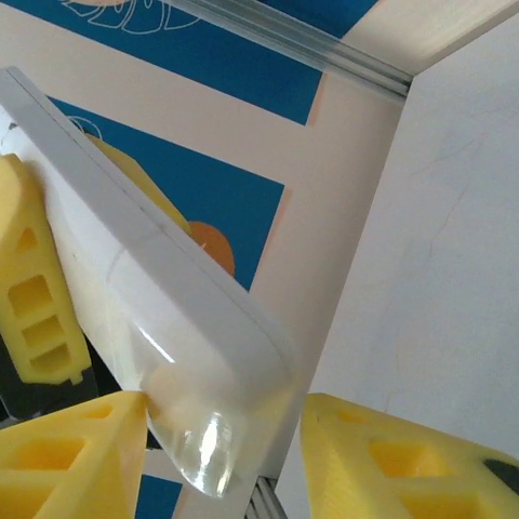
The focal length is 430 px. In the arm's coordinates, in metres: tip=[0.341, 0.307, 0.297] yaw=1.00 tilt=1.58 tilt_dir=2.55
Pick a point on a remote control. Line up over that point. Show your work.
Remote control: at (145, 292)
Spot straight below the gripper: (224, 411)
Error right in the picture ≈ 0.027 m, ignoring height (the point only appears left of the landing spot because of the viewpoint)
Error up in the picture ≈ -0.007 m, ignoring height (the point only appears above the landing spot because of the viewpoint)
Picture right, in the arm's axes = (cos(yaw), sin(yaw)) = (cos(1.00), sin(1.00)) = (0.540, 0.841)
Picture up, in the arm's axes = (-sin(yaw), cos(yaw)) = (-0.841, 0.540)
Move = error right × picture right + error up × picture up = 0.027 × (0.540, 0.841) + (-0.007) × (-0.841, 0.540) = (0.020, 0.019) m
Goal = tip + move = (0.341, 0.307) + (0.020, 0.019) = (0.361, 0.326) m
Length of the move = √(0.020² + 0.019²) = 0.028 m
Lined up already (within 0.02 m)? 0.028 ≥ 0.02, so no
